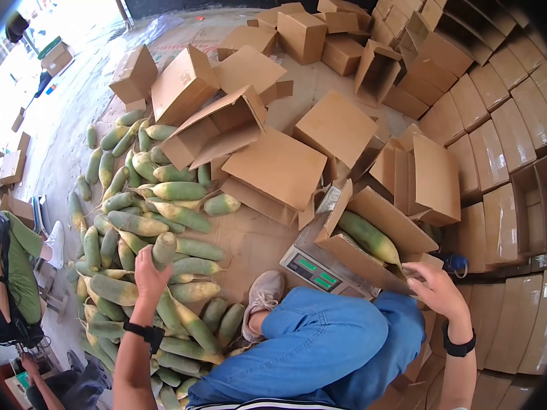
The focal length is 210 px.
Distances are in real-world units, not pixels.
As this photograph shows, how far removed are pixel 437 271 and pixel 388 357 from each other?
0.559ft

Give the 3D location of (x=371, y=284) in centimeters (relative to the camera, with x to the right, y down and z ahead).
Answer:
(31.5, 25.6, 59.2)

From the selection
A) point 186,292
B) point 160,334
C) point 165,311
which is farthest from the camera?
point 186,292

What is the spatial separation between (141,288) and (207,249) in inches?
11.08

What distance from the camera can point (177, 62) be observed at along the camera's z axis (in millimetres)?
625

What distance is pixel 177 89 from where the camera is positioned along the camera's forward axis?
618 millimetres

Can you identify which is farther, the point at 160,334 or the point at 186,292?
the point at 186,292

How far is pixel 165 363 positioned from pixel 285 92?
112.4 centimetres

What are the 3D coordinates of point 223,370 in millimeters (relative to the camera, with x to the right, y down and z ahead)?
(-98, 335, 319)

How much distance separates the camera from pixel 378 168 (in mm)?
667

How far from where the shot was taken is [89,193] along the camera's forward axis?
666 millimetres

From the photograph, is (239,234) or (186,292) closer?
(186,292)

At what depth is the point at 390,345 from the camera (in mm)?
256

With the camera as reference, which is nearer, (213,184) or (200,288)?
(200,288)

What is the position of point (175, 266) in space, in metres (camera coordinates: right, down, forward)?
(-0.305, 0.193, 0.589)

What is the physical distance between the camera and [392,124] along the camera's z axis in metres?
0.932

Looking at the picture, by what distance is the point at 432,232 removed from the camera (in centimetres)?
73.8

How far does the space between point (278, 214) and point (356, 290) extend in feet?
1.197

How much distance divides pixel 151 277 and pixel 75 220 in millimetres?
614

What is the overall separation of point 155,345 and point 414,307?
1.789 ft

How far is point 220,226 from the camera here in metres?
0.710

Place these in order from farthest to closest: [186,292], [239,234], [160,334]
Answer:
[239,234], [186,292], [160,334]

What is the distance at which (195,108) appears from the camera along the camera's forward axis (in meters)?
0.713
